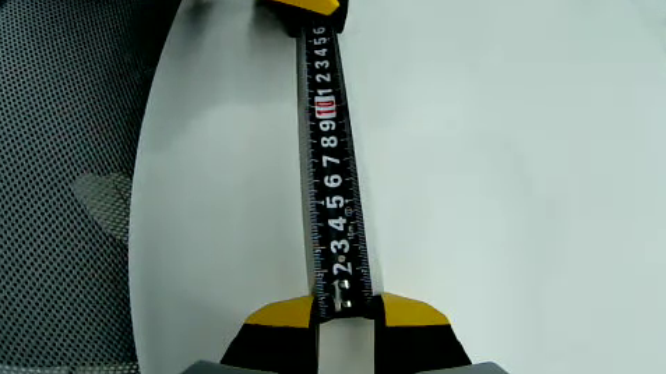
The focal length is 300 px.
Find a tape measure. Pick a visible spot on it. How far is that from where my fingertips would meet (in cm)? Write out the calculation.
Where the fingertips would meet: pixel (356, 284), depth ≈ 12.5 cm
Tape measure: pixel (342, 286), depth ≈ 10.8 cm
Forward = object depth − fingertip depth = 10.8 − 12.5 = -1.7 cm
Right of the fingertips ≈ -0.6 cm
Down from the fingertips ≈ -0.7 cm
Straight-line distance = √(forward² + right² + down²) = √((-1.7)² + (-0.6)² + (-0.7)²) = 1.9 cm
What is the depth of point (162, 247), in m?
0.13
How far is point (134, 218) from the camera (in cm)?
13.8
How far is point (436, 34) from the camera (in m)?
0.18
